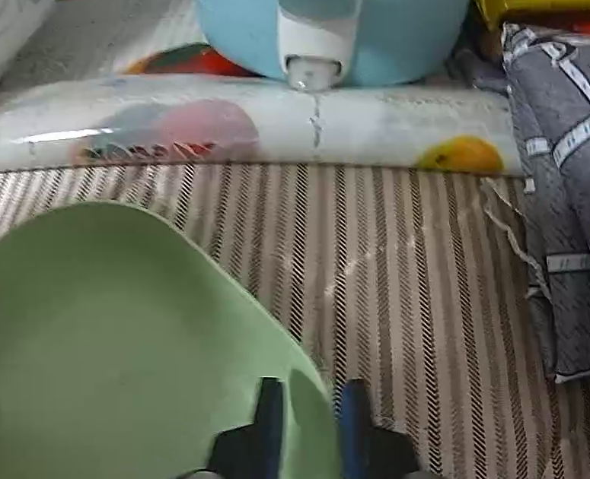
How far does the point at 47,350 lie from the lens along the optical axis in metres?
0.14

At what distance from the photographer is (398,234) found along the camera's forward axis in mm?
182

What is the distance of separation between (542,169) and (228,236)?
120 millimetres

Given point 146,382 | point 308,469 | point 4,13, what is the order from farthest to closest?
1. point 4,13
2. point 146,382
3. point 308,469

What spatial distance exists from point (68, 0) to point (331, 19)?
237mm

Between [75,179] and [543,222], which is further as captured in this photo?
[75,179]

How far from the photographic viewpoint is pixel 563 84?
0.14 m

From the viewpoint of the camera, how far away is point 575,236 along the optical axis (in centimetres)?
14.3

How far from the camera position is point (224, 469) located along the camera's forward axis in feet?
0.26

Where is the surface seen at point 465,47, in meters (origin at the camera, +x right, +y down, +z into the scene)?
(0.094, -0.110, 0.236)

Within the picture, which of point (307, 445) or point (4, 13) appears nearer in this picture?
point (307, 445)

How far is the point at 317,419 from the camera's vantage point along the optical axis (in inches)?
4.81

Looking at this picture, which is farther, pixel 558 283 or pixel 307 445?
pixel 558 283

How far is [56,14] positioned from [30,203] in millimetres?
179

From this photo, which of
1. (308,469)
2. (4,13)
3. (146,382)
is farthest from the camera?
(4,13)

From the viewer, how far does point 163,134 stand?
17.9 cm

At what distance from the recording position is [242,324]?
0.444 feet

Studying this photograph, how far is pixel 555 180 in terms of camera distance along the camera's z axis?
0.15 meters

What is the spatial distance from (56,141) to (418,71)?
0.551 ft

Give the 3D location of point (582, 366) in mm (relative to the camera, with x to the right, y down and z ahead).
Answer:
(101, 43, 138)

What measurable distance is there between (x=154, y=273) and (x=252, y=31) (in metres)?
0.12

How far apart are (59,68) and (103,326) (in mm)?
178

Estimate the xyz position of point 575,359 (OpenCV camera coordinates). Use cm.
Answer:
(9.8, 4.1, 13.9)
